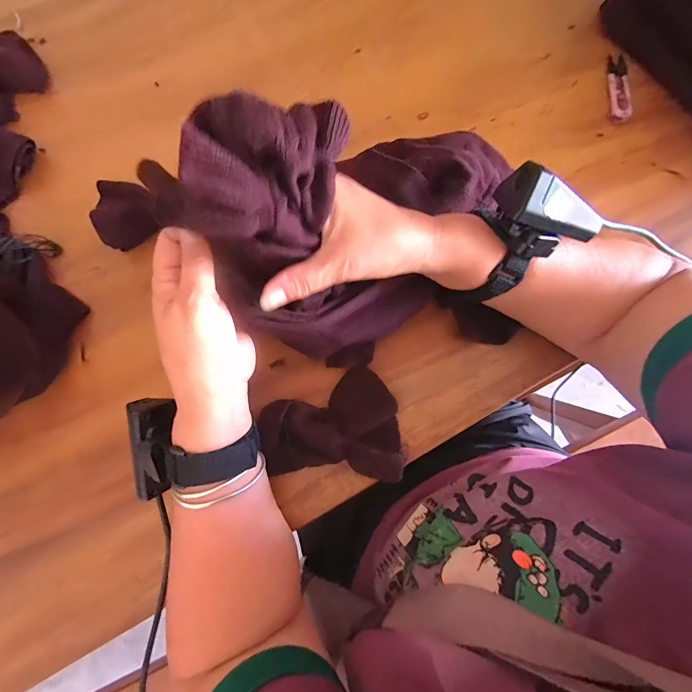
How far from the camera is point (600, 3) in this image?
40.1 centimetres

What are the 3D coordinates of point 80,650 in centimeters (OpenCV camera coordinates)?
(-20.8, 23.9, 27.4)

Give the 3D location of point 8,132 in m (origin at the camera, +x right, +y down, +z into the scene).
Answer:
(-0.354, -0.224, 0.366)

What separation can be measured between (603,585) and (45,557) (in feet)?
1.386

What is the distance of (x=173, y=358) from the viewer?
209mm

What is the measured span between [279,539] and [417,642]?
0.387 ft

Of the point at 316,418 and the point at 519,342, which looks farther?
the point at 519,342

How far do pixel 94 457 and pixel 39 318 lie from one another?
144 mm

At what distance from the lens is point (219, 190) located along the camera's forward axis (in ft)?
0.559

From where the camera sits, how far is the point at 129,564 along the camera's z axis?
0.299 meters

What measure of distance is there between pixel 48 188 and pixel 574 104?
1.904 ft

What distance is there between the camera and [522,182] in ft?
0.680

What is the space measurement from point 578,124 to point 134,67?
0.514 metres

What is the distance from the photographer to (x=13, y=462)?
12.40 inches

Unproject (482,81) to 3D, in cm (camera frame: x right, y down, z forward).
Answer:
(15.7, -30.5, 40.2)

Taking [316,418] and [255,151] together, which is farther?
[316,418]

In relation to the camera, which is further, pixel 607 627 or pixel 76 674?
pixel 76 674

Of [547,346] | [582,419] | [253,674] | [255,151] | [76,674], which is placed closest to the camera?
[255,151]

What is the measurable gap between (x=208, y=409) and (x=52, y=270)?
277mm

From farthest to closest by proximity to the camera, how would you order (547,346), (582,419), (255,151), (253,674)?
1. (582,419)
2. (547,346)
3. (253,674)
4. (255,151)

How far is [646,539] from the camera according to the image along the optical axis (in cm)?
20.0

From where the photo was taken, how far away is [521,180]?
208 mm

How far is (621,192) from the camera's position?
377mm
